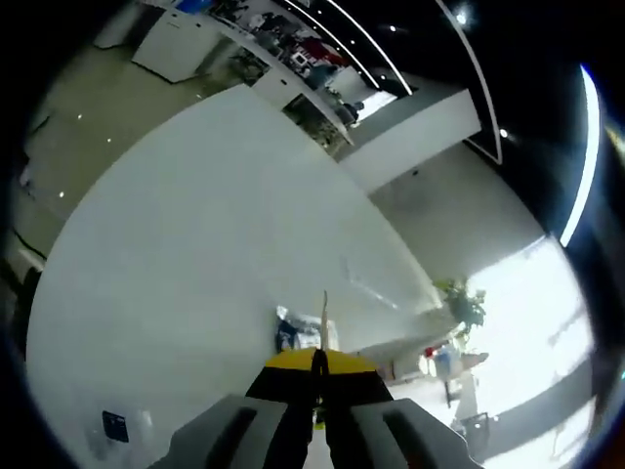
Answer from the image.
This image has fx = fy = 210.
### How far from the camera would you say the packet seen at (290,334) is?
approximately 23 cm

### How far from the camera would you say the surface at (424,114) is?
approximately 181 cm

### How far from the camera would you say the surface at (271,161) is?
approximately 39 cm

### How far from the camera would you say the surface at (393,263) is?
approximately 77 cm

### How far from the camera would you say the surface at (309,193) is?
approximately 45 cm

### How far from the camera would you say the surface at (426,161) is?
approximately 295 cm

